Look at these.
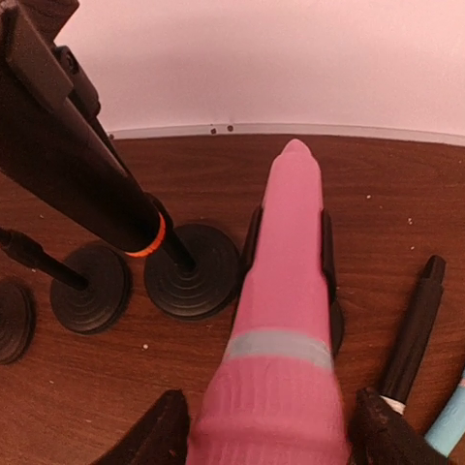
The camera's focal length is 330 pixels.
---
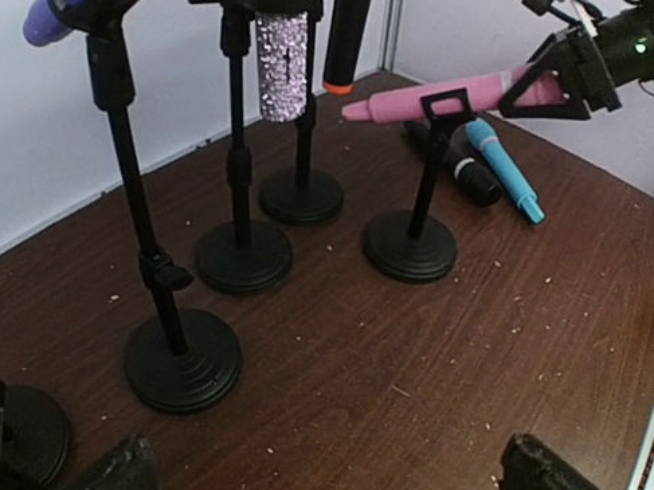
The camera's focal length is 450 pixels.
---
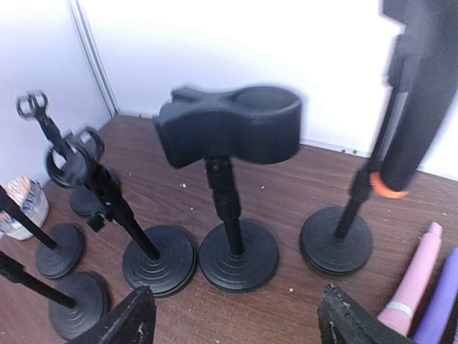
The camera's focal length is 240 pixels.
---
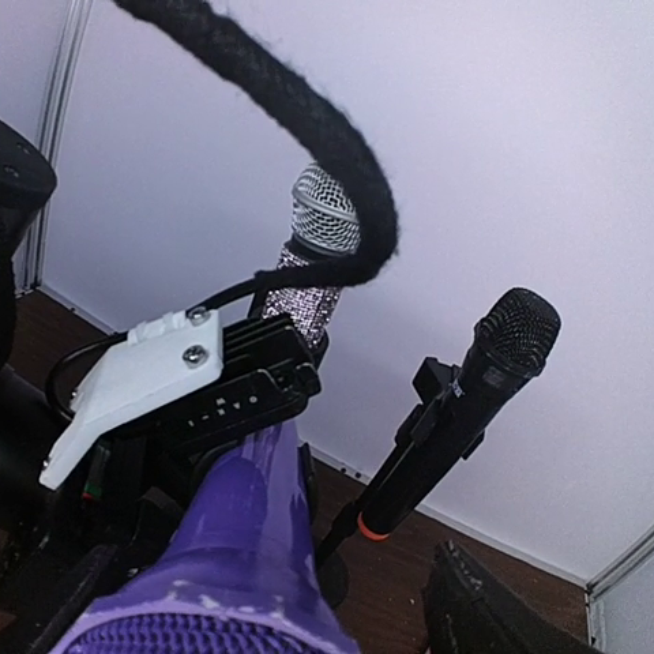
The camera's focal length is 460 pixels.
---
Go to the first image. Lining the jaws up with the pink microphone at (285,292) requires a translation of 5 millimetres to the right and 24 millimetres up.
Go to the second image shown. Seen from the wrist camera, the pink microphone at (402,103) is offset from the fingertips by 66 millimetres to the right.
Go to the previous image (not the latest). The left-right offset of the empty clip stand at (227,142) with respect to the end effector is 5 millimetres to the left.
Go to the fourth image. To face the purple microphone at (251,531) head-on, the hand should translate 5 millimetres to the left and 12 millimetres up.
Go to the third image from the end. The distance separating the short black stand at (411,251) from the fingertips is 430 millimetres.
